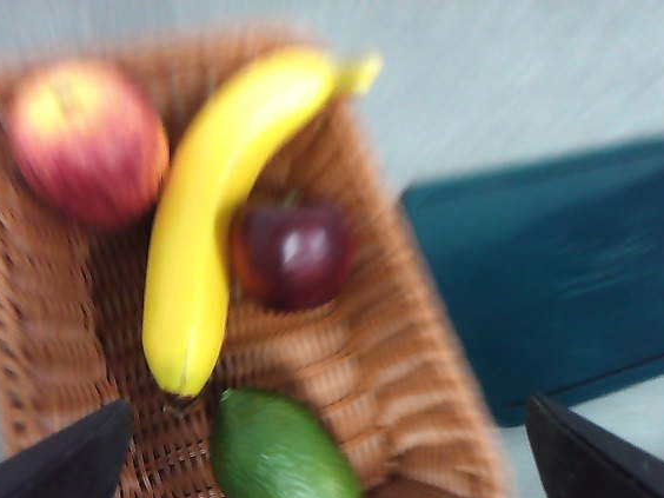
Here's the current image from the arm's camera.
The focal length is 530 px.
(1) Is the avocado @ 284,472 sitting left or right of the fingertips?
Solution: left
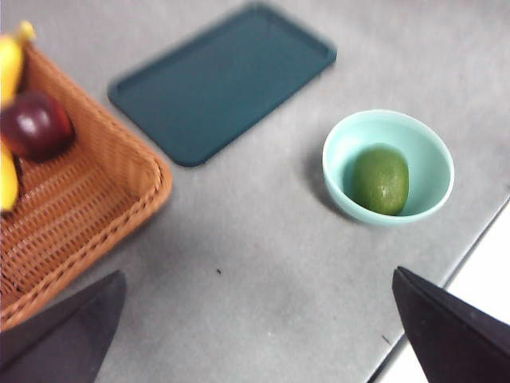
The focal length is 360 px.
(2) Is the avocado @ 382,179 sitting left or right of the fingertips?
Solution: right
